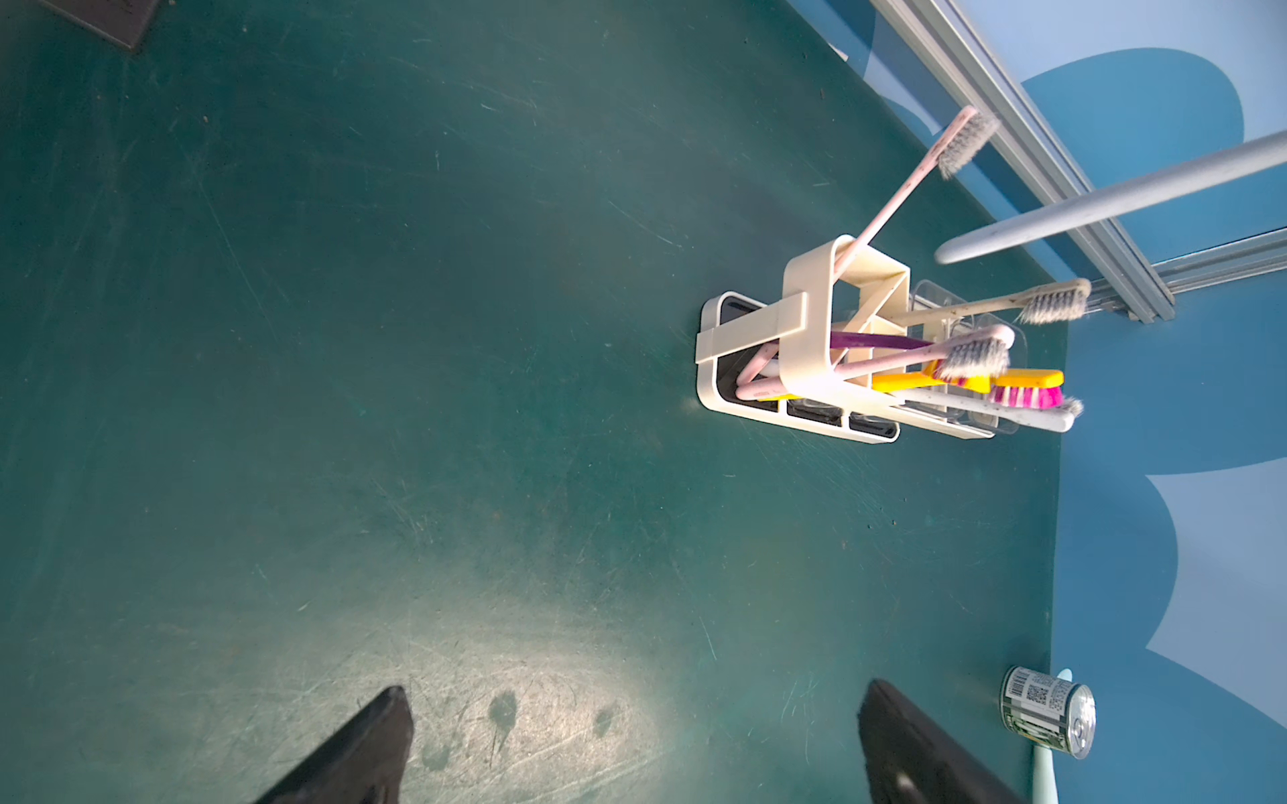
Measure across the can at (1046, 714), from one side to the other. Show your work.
Physical size ≈ 7.2 cm
Opposite edges: (1038, 743), (1057, 678)
Apparent size = √((1057 - 1038)² + (743 - 678)²) = 68 px
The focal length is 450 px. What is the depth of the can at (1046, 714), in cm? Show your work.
Distance = focal length · physical size / apparent size = 450 · 7.2 / 68 = 47.6 cm
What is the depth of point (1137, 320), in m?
0.623
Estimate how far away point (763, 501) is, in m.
0.359
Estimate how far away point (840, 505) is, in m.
0.404
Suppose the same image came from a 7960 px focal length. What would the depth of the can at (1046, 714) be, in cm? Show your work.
Distance = focal length · physical size / apparent size = 7960 · 7.2 / 68 = 842.8 cm
